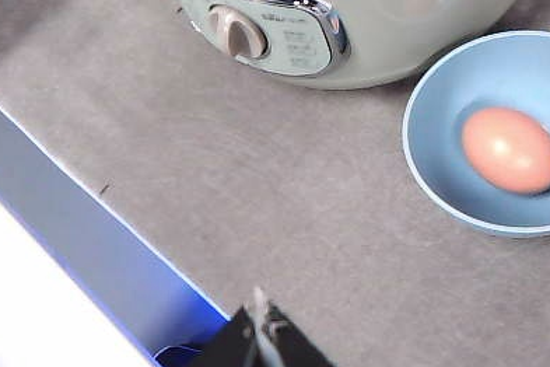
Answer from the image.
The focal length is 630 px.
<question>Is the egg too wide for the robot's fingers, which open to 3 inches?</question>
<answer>no</answer>
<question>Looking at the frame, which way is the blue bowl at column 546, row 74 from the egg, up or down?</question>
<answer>up</answer>
